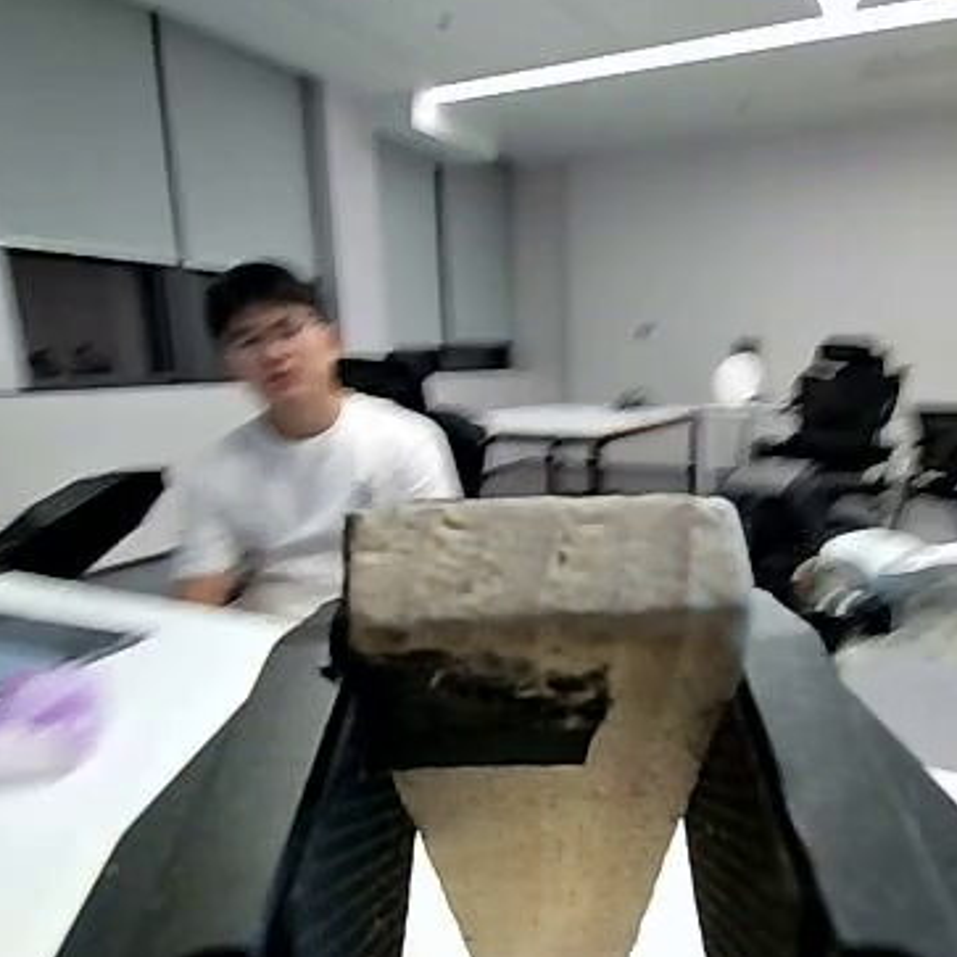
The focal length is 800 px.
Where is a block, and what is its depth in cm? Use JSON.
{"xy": [547, 644], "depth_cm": 6.5}
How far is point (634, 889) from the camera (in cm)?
10.2
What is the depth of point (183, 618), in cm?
112.1
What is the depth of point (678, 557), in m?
0.065
